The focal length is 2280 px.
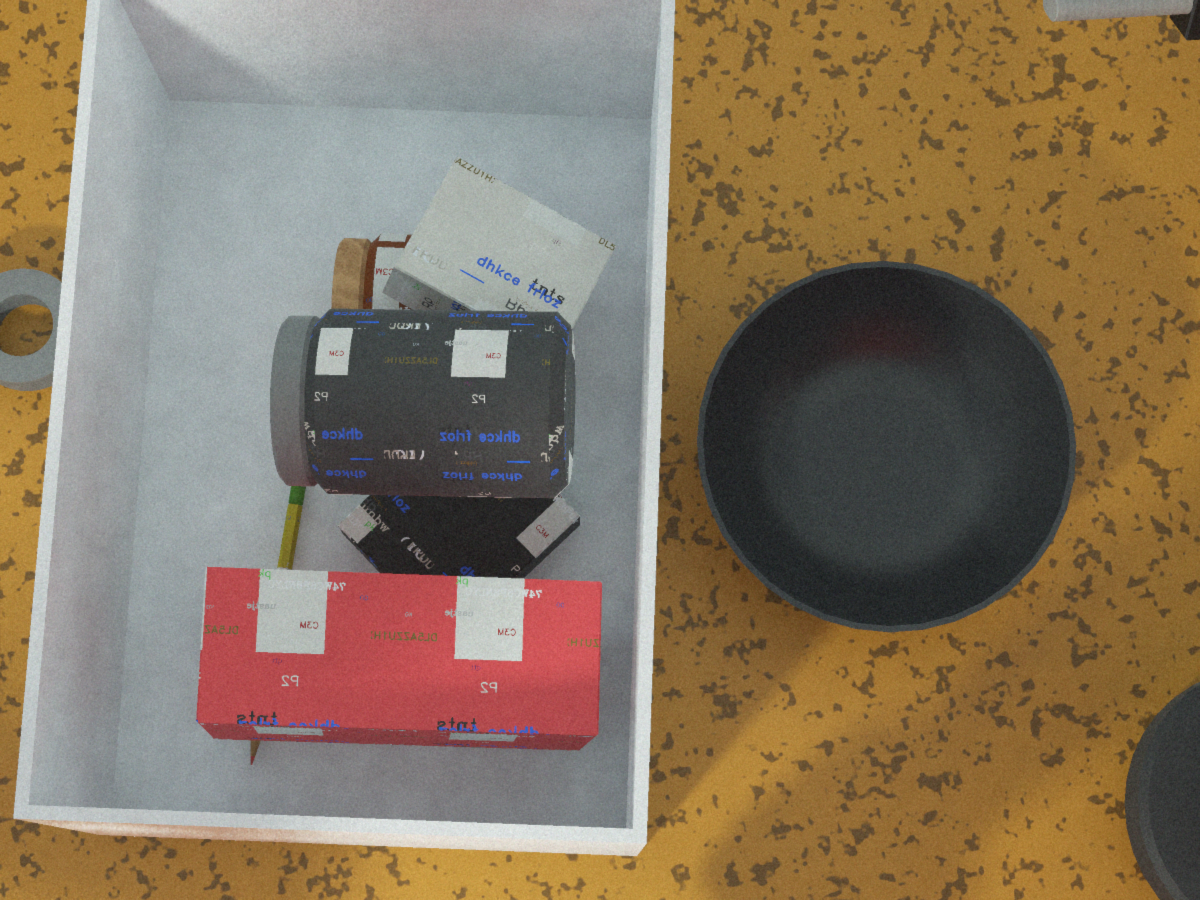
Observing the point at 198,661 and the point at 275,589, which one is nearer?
the point at 275,589

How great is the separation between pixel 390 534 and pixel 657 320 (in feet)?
0.651

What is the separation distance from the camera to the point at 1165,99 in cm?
118.1

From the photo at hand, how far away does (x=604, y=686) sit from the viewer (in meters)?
1.114

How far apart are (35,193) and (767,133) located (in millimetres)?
377

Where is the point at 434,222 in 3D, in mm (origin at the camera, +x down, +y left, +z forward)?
(-104, 76, 1039)

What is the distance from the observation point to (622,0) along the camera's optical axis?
3.363ft

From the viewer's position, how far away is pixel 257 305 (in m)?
1.152

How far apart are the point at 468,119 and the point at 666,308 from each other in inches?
5.61

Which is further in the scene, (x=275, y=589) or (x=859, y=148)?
(x=859, y=148)

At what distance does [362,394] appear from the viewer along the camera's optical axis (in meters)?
0.963

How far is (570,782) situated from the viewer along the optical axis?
1104 millimetres

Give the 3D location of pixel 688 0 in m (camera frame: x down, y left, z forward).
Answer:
(-0.235, -0.046, 1.191)

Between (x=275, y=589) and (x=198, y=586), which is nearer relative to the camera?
(x=275, y=589)

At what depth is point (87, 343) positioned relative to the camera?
1.009m

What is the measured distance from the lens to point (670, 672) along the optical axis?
1.118 m

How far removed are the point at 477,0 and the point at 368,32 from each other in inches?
2.70

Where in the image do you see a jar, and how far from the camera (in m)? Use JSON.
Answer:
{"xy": [425, 402], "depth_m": 0.961}
